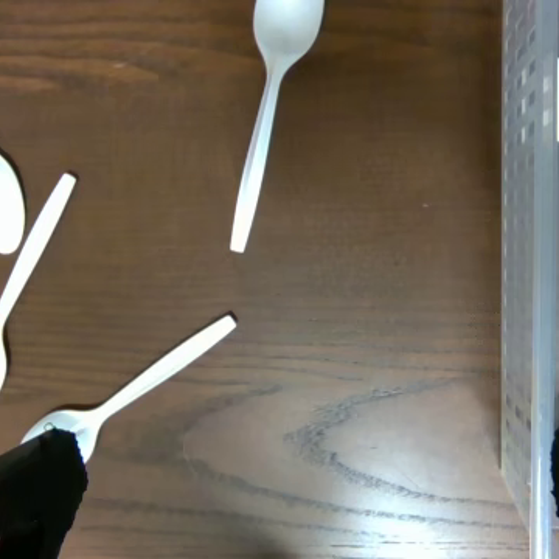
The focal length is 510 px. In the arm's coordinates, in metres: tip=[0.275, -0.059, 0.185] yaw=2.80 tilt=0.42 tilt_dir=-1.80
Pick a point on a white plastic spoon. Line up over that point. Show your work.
White plastic spoon: pixel (101, 412)
Spot straight below the gripper: (327, 327)
Error right in the picture: about -0.136 m
Error up in the picture: about -0.054 m
Picture right, in the arm's axes = (cos(yaw), sin(yaw)) = (cos(2.80), sin(2.80)) = (-0.942, 0.335)
Picture up, in the arm's axes = (-sin(yaw), cos(yaw)) = (-0.335, -0.942)
Move = error right * picture right + error up * picture up = -0.136 * (-0.942, 0.335) + (-0.054) * (-0.335, -0.942) = (0.146, 0.005) m
New position = tip + move = (0.275, -0.059) + (0.146, 0.005) = (0.421, -0.054) m
Distance to move = sqrt(0.146^2 + 0.005^2) = 0.146 m
Lined up before moving (within 0.02 m)? 0.146 >= 0.02, so no
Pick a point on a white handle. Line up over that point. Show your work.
White handle: pixel (50, 215)
Spot straight below the gripper: (327, 327)
Error right in the picture: about -0.165 m
Error up in the picture: about 0.065 m
Picture right, in the arm's axes = (cos(yaw), sin(yaw)) = (cos(2.80), sin(2.80)) = (-0.942, 0.335)
Picture up, in the arm's axes = (-sin(yaw), cos(yaw)) = (-0.335, -0.942)
Move = error right * picture right + error up * picture up = -0.165 * (-0.942, 0.335) + 0.065 * (-0.335, -0.942) = (0.134, -0.117) m
New position = tip + move = (0.275, -0.059) + (0.134, -0.117) = (0.409, -0.176) m
Distance to move = sqrt(0.134^2 + (-0.117)^2) = 0.178 m
Lined up before moving (within 0.02 m)? 0.178 >= 0.02, so no
